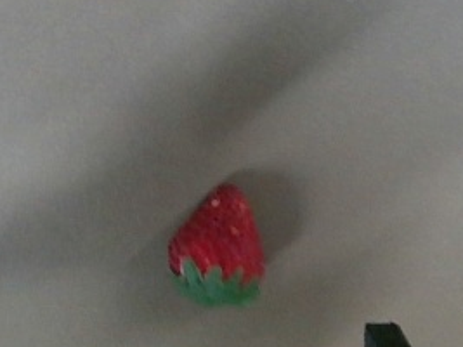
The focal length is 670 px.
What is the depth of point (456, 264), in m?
0.225
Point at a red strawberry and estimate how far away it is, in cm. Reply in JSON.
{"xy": [217, 262], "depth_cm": 20.0}
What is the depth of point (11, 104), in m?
0.216
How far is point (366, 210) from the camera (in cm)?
22.2
